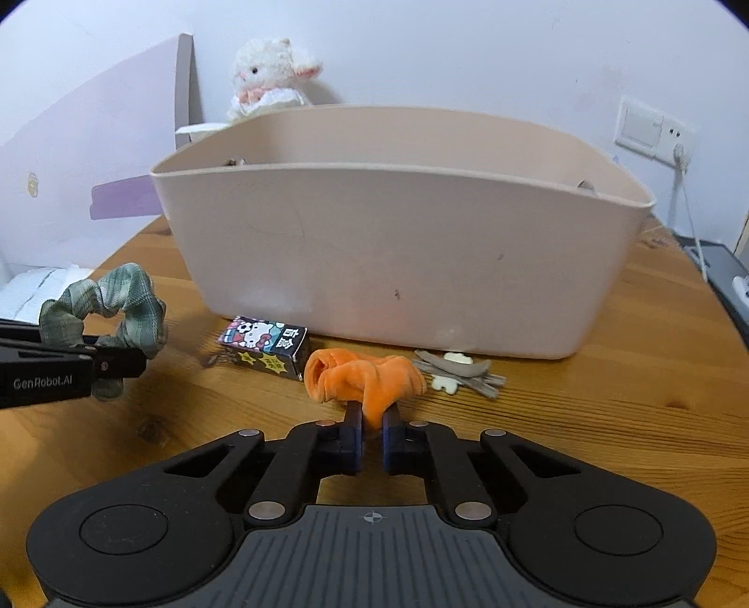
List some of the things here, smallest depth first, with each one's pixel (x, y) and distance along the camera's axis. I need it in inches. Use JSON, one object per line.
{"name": "beige plastic bin", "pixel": [433, 228], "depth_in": 5.5}
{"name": "small black box", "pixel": [282, 349], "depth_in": 7.6}
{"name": "gray hair clip", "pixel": [475, 376], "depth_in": 7.6}
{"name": "white plush toy", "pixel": [268, 75], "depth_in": 16.2}

